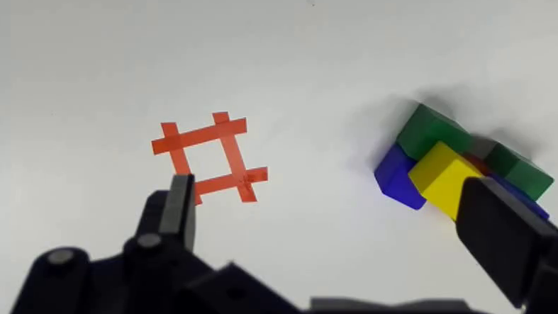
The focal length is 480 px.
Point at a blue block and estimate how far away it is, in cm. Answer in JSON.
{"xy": [393, 180], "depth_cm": 52.6}
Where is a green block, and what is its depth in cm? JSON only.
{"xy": [427, 128], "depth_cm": 50.4}
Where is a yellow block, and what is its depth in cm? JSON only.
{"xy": [440, 173], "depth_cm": 46.7}
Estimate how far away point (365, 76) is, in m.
0.54
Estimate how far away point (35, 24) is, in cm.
54.9
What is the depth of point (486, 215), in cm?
14.6
